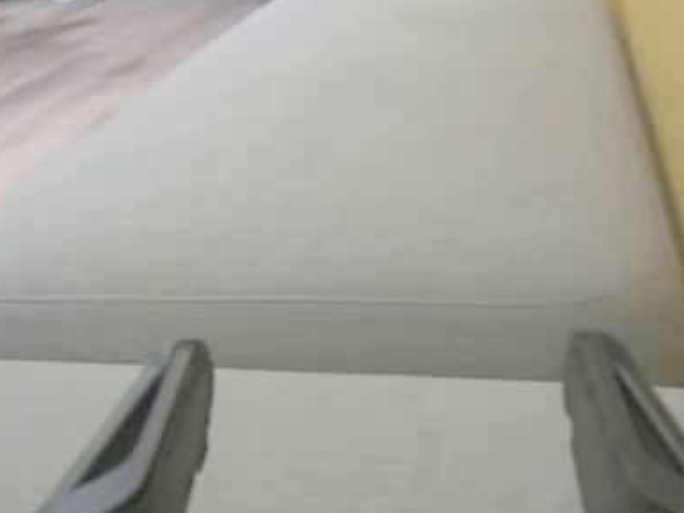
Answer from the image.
Compute the depth of point (549, 512) in camera coordinates.
a. 29.8 cm
b. 90.4 cm
c. 51.9 cm
d. 17.1 cm
a. 29.8 cm
Compute the depth of point (455, 91) in camera coordinates.
a. 79.8 cm
b. 46.4 cm
a. 79.8 cm
Compute the depth of point (533, 407) in camera coordinates.
a. 19.4 cm
b. 69.4 cm
c. 36.7 cm
d. 131.2 cm
c. 36.7 cm
Compute the depth of point (95, 18) in camera coordinates.
a. 224.0 cm
b. 339.9 cm
b. 339.9 cm
Compute the depth of point (357, 449) in camera coordinates.
a. 16.6 cm
b. 34.5 cm
b. 34.5 cm
